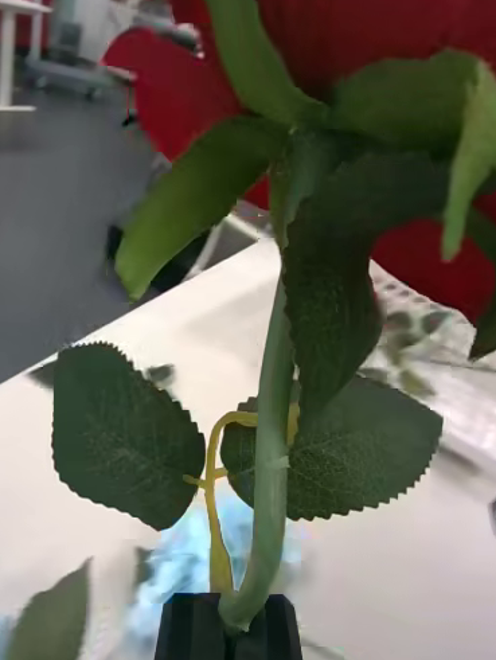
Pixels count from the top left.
For point column 104, row 133 versus point column 19, row 500, closer to the camera is point column 19, row 500.
Out of point column 200, row 312 and point column 8, row 411, closest to the camera is point column 8, row 411.
Point column 487, row 378 lies at a distance from point column 104, row 133 of about 428.6 cm.
In camera coordinates, point column 487, row 378 has a depth of 83.1 cm.
Checking point column 370, row 651 against point column 40, row 14, the one with less depth is point column 370, row 651.
